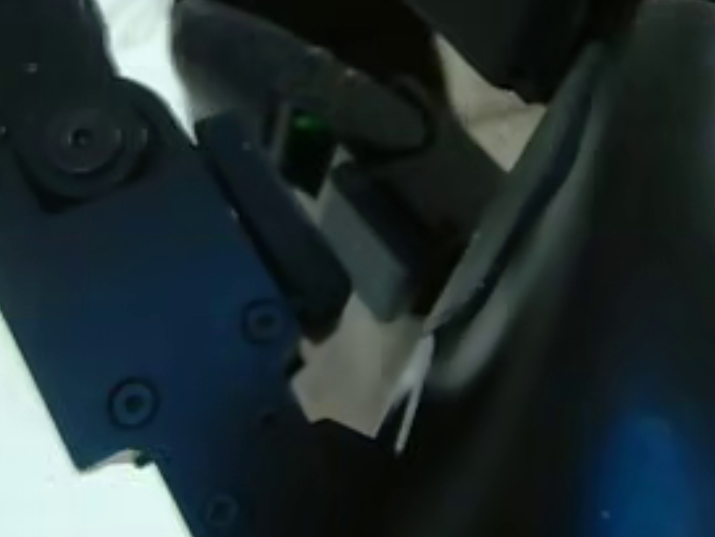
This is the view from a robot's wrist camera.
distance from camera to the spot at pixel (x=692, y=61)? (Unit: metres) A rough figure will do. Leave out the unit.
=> 0.07
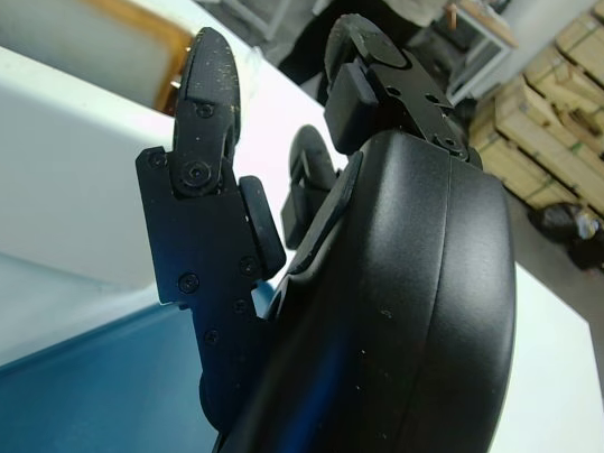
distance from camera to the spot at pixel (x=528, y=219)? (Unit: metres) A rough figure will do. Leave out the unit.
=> 3.26
